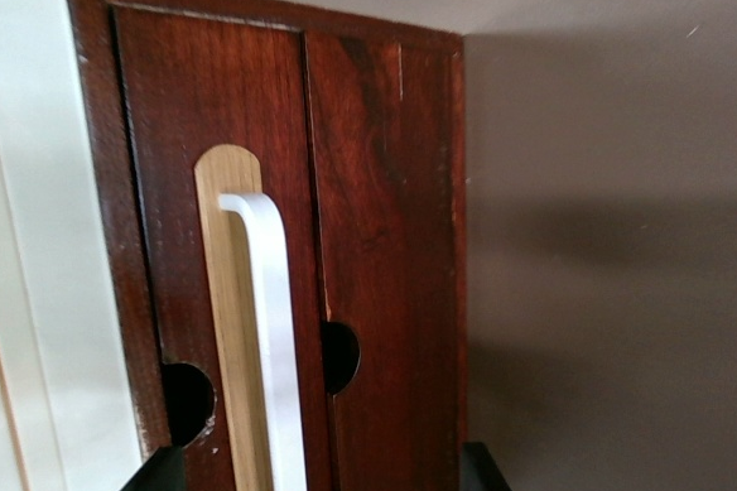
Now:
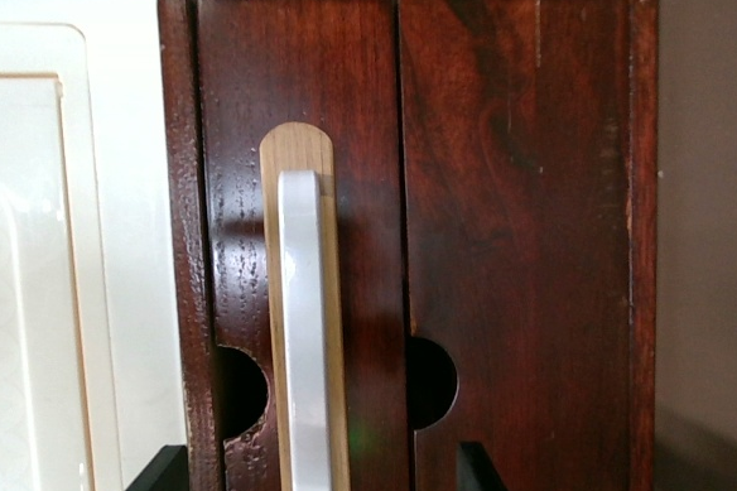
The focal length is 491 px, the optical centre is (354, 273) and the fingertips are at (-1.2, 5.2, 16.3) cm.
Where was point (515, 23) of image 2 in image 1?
[386, 65]
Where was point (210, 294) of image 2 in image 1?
[154, 318]
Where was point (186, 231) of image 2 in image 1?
[126, 259]
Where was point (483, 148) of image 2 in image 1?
[369, 165]
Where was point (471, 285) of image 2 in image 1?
[365, 275]
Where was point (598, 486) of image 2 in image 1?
[442, 399]
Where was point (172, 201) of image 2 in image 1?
[109, 229]
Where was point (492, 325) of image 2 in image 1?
[380, 303]
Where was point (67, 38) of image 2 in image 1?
out of view
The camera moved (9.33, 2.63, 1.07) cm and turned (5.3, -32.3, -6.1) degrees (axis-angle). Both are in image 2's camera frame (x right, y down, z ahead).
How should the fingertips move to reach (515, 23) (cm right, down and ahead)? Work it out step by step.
Same point in image 1: (386, 65)
Lens distortion: small
Without the rotation = (386, 65) rotated by (-5.3, 32.3, 6.1) degrees = (730, 97)
Disparity in x = 730 − 515 = 215 px
Pixels from centre = 730 − 354 = 376 px
Depth = (focal length × move right − pixels from centre × move ahead) ÷ disparity = (491 × 9.33 − 376 × 1.07) ÷ 215 = (4581.03 − 402.32) ÷ 215 = 4178.71 ÷ 215 = 19.4 cm
Right of the camera = (x − centre x) × depth ÷ focal length = (515 − 354) × 19.4 ÷ 491 = 6.4 cm
Down from the camera = (y − centre y) × depth ÷ focal length = (23 − 273) × 19.4 ÷ 491 = -9.9 cm
Offset = (right, down, depth) − fingertips = (6.4, -9.9, 19.4) − (-1.2, 5.2, 16.3) = (7.6, -15.1, 3.1) cm
Would closing now pinch that exact spot? no
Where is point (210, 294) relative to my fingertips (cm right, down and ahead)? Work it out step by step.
Same point in image 1: (154, 318)
Lens distortion: small
Without the rotation = (154, 318) rotated by (-5.3, 32.3, 6.1) degrees = (435, 355)
Disparity in x = 435 − 210 = 225 px
Pixels from centre = 435 − 354 = 81 px
Depth = (focal length × move right − pixels from centre × move ahead) ÷ disparity = (491 × 9.33 − 81 × 1.07) ÷ 225 = (4581.03 − 86.67) ÷ 225 = 4494.36 ÷ 225 = 20.0 cm
Right of the camera = (x − centre x) × depth ÷ focal length = (210 − 354) × 20.0 ÷ 491 = -5.9 cm
Down from the camera = (y − centre y) × depth ÷ focal length = (294 − 273) × 20.0 ÷ 491 = 0.9 cm
Offset = (right, down, depth) − fingertips = (-5.9, 0.9, 20.0) − (-1.2, 5.2, 16.3) = (-4.7, -4.3, 3.7) cm
Would closing now pinch that exact spot? no
